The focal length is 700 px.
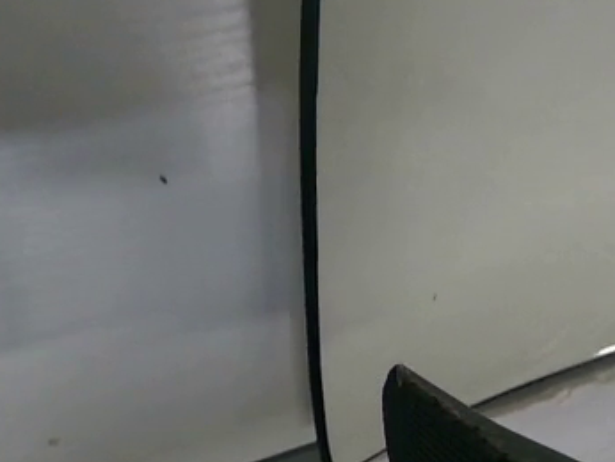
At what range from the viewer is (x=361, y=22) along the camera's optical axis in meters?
0.171

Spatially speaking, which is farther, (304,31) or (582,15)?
(582,15)

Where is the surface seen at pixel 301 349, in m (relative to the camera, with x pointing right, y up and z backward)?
(-0.002, -0.039, -0.228)

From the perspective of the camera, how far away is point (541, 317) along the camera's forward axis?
275 mm

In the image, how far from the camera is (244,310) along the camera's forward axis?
0.682 feet

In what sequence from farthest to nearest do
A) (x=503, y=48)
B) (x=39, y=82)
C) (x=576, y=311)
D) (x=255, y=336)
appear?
(x=576, y=311) > (x=255, y=336) > (x=503, y=48) > (x=39, y=82)

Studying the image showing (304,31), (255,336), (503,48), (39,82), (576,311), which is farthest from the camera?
(576,311)

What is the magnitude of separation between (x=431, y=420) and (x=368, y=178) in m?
0.094

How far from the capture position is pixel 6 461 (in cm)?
20.1

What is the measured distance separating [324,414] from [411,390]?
0.125 meters

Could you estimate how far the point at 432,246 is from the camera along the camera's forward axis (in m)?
0.226

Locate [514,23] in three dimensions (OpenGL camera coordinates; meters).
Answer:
(0.052, 0.052, -0.192)

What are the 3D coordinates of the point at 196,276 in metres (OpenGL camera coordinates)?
(-0.031, -0.013, -0.193)

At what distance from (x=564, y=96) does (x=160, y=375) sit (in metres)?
0.142

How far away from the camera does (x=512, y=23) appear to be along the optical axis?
0.191 metres

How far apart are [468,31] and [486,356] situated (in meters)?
0.135

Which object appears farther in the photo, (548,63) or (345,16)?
(548,63)

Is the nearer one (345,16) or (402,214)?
(345,16)

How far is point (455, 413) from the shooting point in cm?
11.4

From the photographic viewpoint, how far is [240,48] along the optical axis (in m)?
0.162

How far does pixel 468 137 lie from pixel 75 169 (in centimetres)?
11.0

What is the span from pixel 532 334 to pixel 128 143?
183 millimetres

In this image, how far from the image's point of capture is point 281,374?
23.2cm
